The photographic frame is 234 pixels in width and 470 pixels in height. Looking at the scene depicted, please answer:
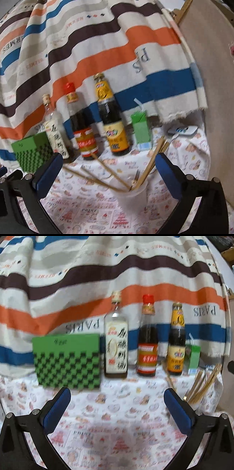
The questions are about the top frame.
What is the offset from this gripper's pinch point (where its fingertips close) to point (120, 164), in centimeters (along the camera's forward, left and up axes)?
(16.2, -2.0, -9.1)

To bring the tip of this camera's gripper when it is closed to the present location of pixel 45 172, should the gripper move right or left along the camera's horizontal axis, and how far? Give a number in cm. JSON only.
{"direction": "left", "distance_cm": 4.7}

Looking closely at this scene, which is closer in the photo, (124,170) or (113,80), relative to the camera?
(124,170)

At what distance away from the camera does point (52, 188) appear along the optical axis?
1.045ft

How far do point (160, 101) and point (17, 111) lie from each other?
520mm

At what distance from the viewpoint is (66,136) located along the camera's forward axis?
35.7 cm

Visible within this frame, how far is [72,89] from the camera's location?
32.3 cm

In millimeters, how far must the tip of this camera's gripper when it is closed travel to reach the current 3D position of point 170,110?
178

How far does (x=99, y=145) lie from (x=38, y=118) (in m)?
0.301

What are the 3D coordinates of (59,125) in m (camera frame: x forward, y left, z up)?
(0.331, 0.192, -0.029)

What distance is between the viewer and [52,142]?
328 mm

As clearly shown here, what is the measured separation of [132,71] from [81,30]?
0.229 m

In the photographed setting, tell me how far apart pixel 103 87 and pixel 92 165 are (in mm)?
228

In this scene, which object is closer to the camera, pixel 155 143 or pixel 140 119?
pixel 140 119

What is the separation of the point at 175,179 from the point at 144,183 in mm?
189

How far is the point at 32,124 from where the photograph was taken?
15.41 inches

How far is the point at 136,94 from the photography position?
13.31 inches

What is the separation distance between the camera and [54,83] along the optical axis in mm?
333

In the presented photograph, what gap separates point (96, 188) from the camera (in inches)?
12.07

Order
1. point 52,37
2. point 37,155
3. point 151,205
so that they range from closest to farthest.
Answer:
point 151,205 → point 37,155 → point 52,37

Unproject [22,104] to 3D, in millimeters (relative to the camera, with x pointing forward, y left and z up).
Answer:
(324, 383, 57)

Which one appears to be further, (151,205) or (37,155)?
(37,155)

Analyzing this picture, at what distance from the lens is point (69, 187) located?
313 mm

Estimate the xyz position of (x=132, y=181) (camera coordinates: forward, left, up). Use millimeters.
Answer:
(282, -50, -187)

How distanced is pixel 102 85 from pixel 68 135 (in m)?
0.214

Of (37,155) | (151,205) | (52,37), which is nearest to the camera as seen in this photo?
(151,205)

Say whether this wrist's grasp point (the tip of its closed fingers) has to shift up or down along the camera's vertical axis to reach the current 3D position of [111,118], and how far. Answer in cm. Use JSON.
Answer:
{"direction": "up", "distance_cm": 3.7}
